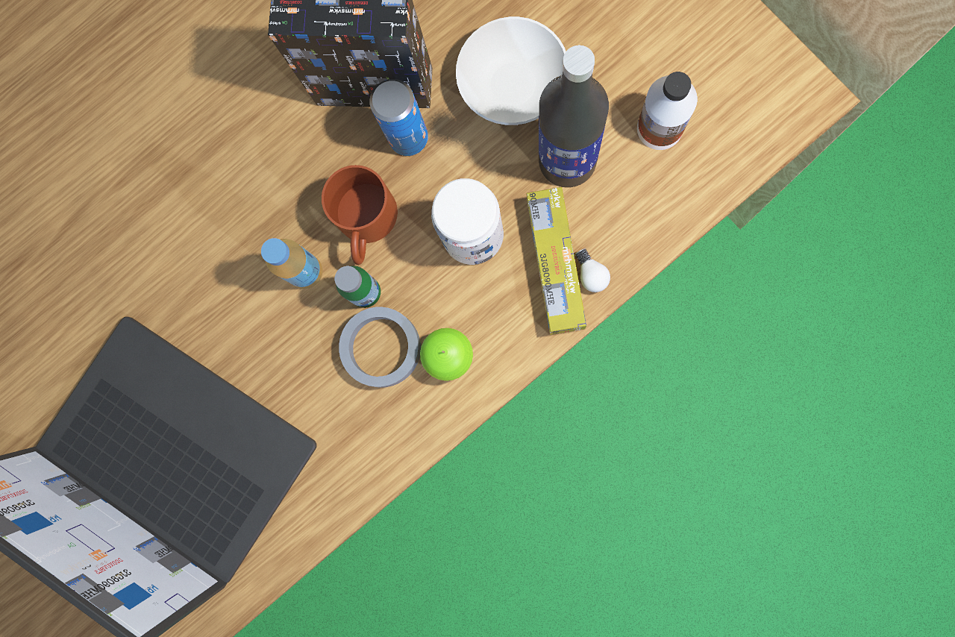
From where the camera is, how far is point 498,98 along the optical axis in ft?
3.614

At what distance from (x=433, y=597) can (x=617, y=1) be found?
1.288 m

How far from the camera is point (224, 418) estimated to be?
1066 mm

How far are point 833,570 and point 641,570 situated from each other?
0.405m

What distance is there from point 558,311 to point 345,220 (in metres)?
0.307

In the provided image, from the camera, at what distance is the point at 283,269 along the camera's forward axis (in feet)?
3.242

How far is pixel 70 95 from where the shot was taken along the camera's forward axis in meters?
1.151

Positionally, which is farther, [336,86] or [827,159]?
[827,159]

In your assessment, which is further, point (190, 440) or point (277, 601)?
point (277, 601)

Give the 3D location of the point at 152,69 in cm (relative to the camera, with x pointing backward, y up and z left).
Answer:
(-114.7, 34.4, 44.9)

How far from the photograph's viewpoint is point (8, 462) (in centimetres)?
101.5

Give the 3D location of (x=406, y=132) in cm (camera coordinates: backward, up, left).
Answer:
(-101.8, 22.8, 8.6)

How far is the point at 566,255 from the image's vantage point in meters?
1.033

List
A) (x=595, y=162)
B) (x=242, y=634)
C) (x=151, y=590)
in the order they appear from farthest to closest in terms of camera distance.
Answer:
(x=242, y=634) → (x=595, y=162) → (x=151, y=590)

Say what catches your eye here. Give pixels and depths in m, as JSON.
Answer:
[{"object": "box", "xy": [556, 261], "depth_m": 1.033}]

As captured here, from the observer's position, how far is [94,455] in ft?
3.516

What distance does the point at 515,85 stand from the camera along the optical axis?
1.102 meters

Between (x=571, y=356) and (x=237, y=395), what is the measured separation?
3.116 ft
